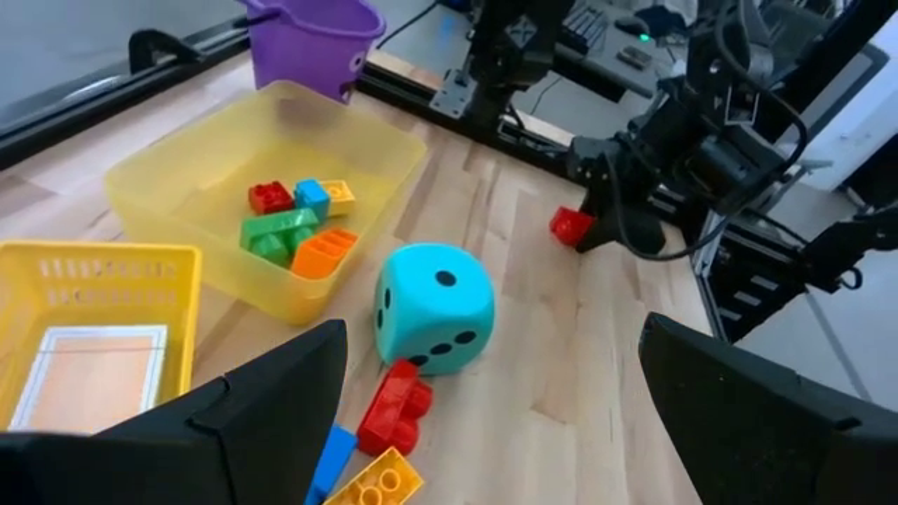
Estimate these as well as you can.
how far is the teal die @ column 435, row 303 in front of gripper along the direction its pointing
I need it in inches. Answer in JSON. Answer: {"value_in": 8.0}
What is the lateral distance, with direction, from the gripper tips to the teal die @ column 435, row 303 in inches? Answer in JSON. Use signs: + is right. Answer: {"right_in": -0.9}
